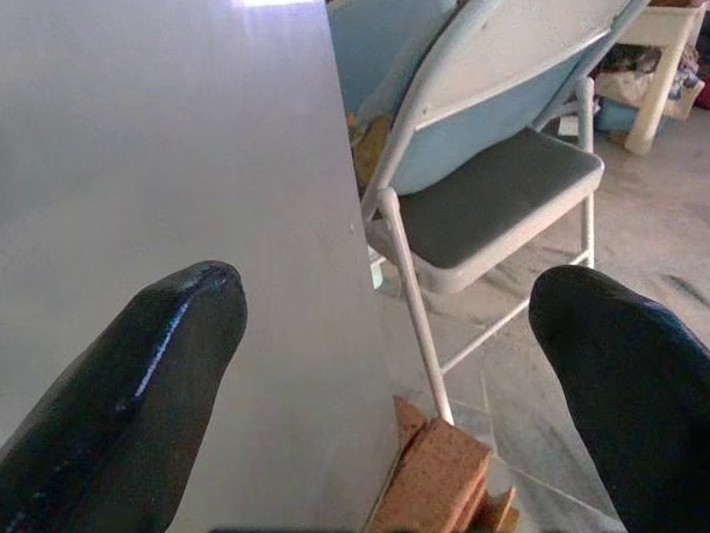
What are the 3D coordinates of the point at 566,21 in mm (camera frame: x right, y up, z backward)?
(230, 267, -508)

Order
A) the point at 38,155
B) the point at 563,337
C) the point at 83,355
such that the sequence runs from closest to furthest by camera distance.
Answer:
the point at 83,355 < the point at 563,337 < the point at 38,155

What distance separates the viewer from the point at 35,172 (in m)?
0.15

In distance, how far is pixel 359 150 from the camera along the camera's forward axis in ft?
1.83

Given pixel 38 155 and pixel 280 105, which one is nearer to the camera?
pixel 38 155

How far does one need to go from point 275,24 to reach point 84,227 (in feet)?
0.45

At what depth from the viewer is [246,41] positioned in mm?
219

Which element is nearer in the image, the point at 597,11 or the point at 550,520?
the point at 597,11

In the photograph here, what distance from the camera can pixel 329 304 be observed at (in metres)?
0.35

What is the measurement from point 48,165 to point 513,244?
59.9cm

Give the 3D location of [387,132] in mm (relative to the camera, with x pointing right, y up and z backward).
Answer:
(34, 139, -491)

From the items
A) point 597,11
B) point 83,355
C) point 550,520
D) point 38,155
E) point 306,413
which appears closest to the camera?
point 83,355

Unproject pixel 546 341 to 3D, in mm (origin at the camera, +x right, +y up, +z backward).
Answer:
(40, -16, -99)

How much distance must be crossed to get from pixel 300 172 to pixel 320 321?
0.12m

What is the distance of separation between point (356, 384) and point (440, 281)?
233 mm

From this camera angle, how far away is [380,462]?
549mm

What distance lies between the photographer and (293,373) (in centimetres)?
32.9

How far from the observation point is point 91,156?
0.17 meters

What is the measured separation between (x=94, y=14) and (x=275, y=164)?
11.5 centimetres

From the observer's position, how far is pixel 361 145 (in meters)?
0.55

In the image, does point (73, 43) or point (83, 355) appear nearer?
point (83, 355)

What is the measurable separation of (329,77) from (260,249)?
11.2cm

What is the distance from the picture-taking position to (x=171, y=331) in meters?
0.07
